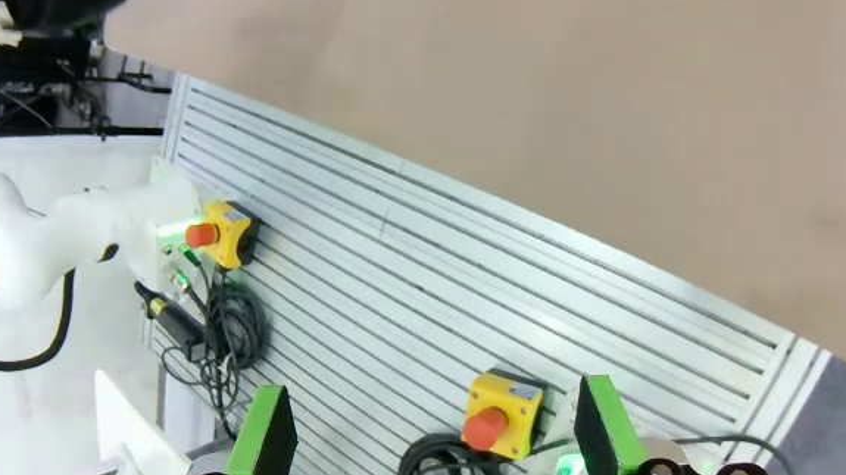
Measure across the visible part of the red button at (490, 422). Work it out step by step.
Actual span ≈ 5.0 cm
Opposite edges: (469, 444), (502, 410)
Span in pixels = sqrt((502 - 469)^2 + (444 - 410)^2) = 47 px
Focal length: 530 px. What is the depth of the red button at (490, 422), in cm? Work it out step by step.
Depth = focal length * actual span / span in pixels = 530 * 5.0 / 47 = 56.4 cm
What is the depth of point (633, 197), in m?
0.382
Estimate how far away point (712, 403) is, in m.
0.484
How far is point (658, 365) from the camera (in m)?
0.513
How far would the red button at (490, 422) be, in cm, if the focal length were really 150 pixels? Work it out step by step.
Depth = focal length * actual span / span in pixels = 150 * 5.0 / 47 = 16.0 cm
